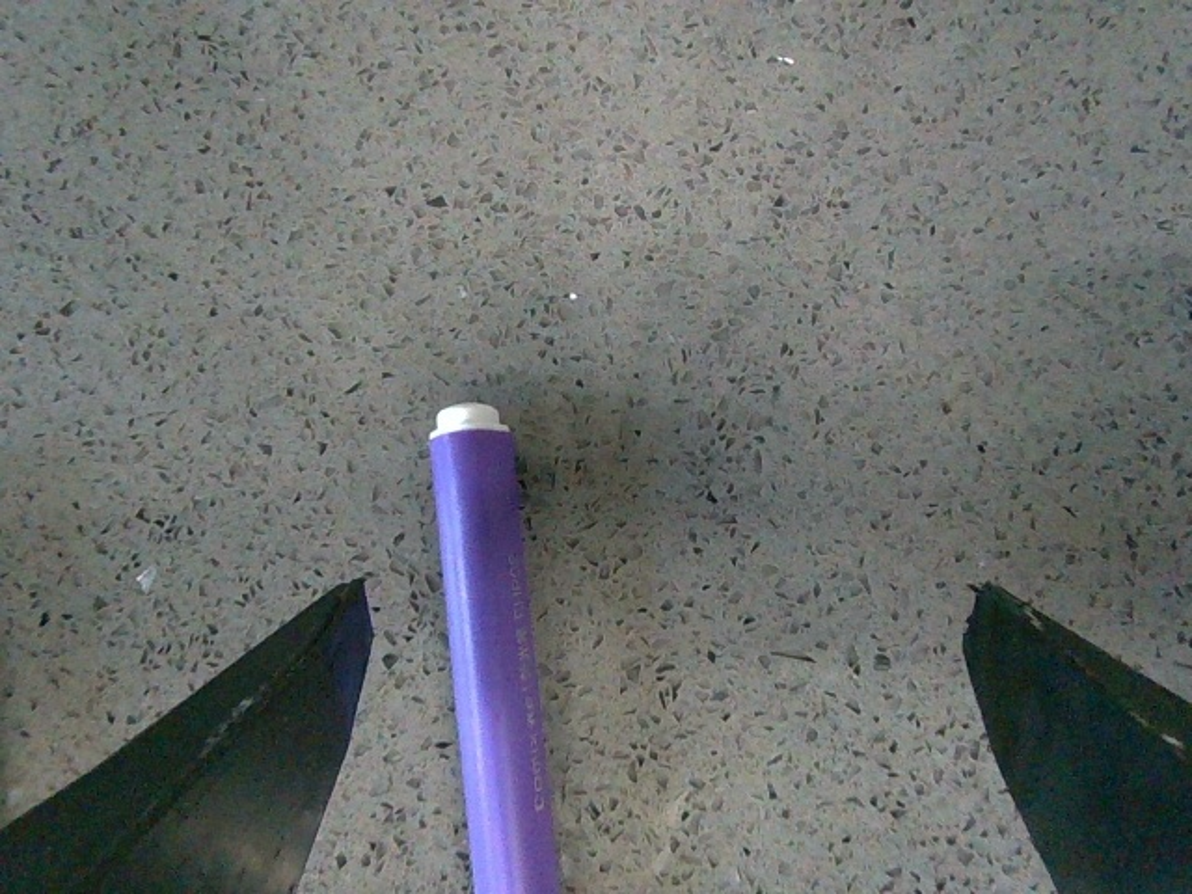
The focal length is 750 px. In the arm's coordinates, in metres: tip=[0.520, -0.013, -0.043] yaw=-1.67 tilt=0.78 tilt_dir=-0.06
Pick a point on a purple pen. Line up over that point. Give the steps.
Purple pen: at (490, 624)
Spot straight below the gripper: (646, 625)
Gap right in the picture ≈ -0.028 m
Gap up in the picture ≈ -0.001 m
Picture right, in the arm's axes = (cos(yaw), sin(yaw)) = (cos(-1.67), sin(-1.67)) = (-0.099, -0.995)
Picture up, in the arm's axes = (-sin(yaw), cos(yaw)) = (0.995, -0.099)
Move = gap right × picture right + gap up × picture up = -0.028 × (-0.099, -0.995) + (-0.001) × (0.995, -0.099) = (0.002, 0.028) m
New position = tip + move = (0.520, -0.013) + (0.002, 0.028) = (0.522, 0.015) m
Distance to move = √(0.002² + 0.028²) = 0.028 m
Lined up to begin with (within 0.02 m)? 0.028 ≥ 0.02, so no
